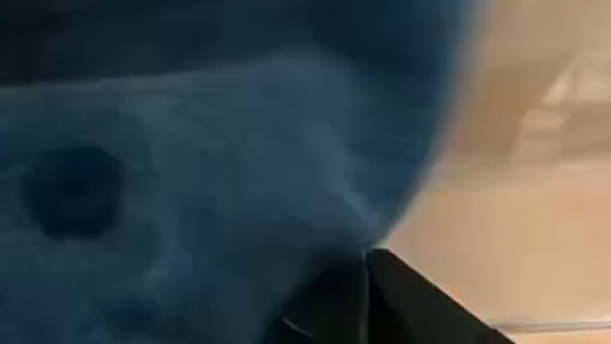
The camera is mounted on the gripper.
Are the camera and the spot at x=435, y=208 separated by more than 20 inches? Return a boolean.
False
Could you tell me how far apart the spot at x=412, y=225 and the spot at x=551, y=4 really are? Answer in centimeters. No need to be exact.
Just about 8 centimeters.
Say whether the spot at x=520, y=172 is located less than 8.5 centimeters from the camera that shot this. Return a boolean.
False
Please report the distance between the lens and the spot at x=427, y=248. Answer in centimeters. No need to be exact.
It's roughly 21 centimeters from the lens.
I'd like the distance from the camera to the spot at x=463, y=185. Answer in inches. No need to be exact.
The depth is 8 inches.
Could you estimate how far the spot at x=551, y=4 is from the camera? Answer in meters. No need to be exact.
0.18 meters or so.
